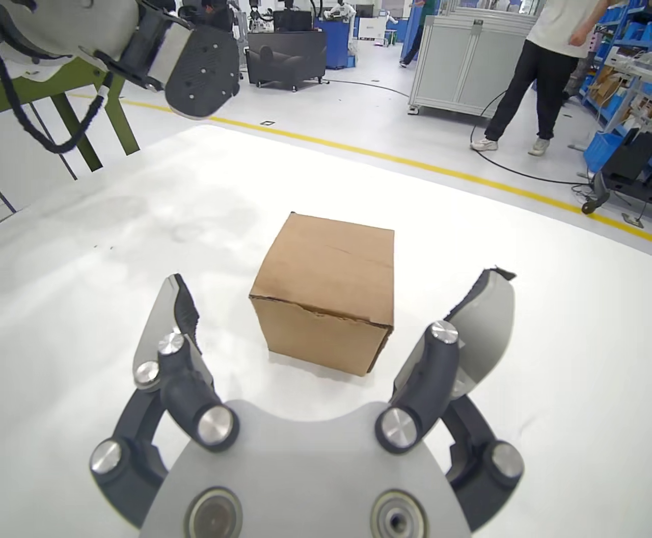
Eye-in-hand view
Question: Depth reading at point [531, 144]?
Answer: 2.20 meters

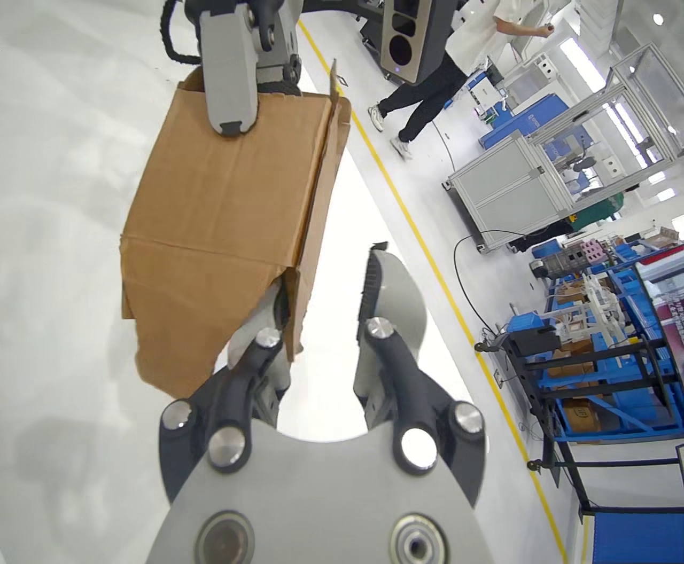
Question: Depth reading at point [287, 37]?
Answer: 0.16 meters

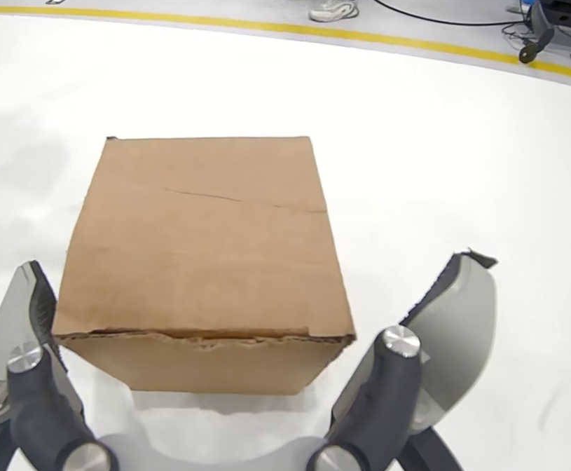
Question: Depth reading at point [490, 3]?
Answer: 2.21 meters

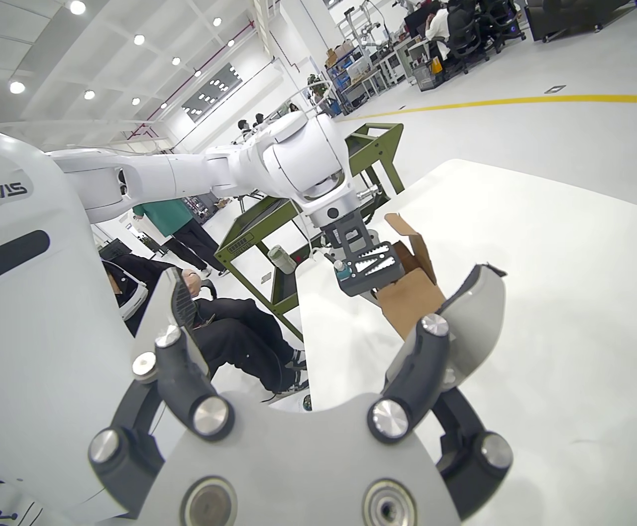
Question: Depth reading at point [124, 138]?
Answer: 5.68 meters

